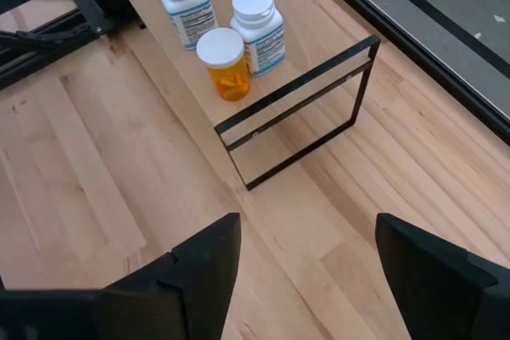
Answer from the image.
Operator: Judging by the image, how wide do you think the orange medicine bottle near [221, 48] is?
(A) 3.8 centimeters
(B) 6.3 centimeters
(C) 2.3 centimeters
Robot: (A) 3.8 centimeters
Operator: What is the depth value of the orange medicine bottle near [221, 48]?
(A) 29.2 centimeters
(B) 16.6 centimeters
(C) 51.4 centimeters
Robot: (A) 29.2 centimeters
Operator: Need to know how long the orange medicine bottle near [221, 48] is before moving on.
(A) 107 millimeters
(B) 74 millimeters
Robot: (B) 74 millimeters
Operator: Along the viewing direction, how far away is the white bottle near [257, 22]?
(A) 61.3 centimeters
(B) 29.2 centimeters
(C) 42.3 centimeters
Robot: (B) 29.2 centimeters
